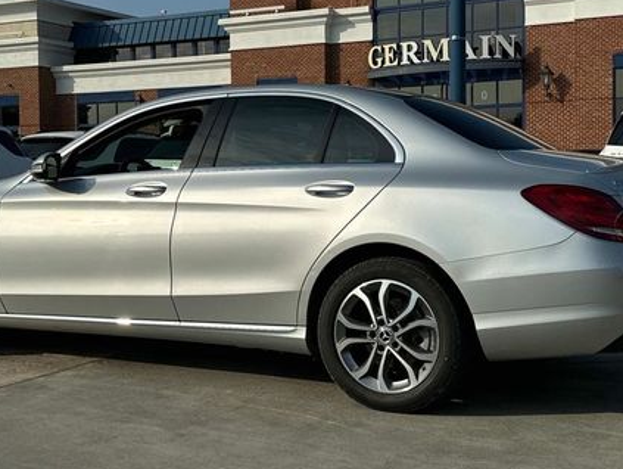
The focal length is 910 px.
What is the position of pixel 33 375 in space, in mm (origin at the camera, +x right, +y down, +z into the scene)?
(-1625, 821, 5305)

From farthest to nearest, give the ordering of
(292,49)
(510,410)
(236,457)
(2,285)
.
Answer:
(292,49) → (2,285) → (510,410) → (236,457)

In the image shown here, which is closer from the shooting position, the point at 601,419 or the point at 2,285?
the point at 601,419

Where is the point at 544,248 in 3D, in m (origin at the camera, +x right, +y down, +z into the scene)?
(1.05, 0.06, 4.17)

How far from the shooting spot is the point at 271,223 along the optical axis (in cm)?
467

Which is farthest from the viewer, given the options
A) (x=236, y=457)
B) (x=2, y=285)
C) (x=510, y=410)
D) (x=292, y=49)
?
(x=292, y=49)

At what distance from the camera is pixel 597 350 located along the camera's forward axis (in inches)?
168

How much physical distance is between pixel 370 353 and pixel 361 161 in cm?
97

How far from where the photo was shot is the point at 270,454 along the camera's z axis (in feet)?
12.8

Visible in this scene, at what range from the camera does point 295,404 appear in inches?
183

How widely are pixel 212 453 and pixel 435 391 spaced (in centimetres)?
110

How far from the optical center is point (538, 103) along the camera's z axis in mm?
28906

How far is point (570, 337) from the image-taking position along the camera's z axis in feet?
13.8

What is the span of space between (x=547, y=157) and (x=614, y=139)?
6191mm

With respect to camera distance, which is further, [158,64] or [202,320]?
[158,64]

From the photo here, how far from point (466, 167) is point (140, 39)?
35.0 meters

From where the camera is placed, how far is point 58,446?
4016 millimetres

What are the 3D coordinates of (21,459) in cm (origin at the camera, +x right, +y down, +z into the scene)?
(-122, 95, 385)

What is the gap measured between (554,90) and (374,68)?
5951mm

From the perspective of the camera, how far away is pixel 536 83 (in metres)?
28.9

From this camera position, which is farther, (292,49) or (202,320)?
(292,49)

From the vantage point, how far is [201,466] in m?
3.77

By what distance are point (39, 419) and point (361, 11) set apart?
28.7m
